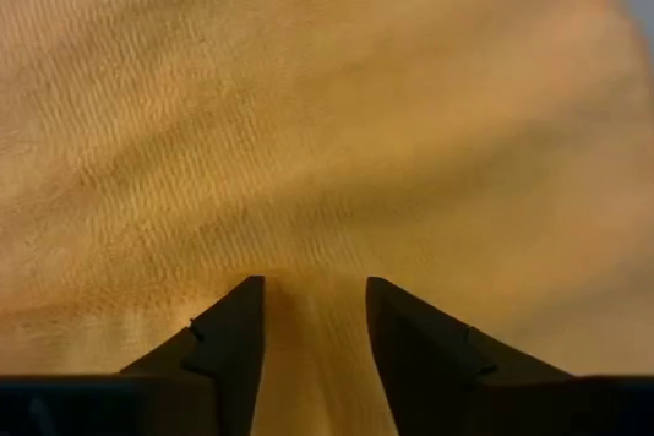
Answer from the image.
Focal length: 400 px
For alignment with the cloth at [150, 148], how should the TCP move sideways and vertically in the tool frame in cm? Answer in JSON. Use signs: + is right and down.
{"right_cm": -4.6, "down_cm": -3.7}
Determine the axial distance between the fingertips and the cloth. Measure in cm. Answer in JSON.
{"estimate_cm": 1.4}
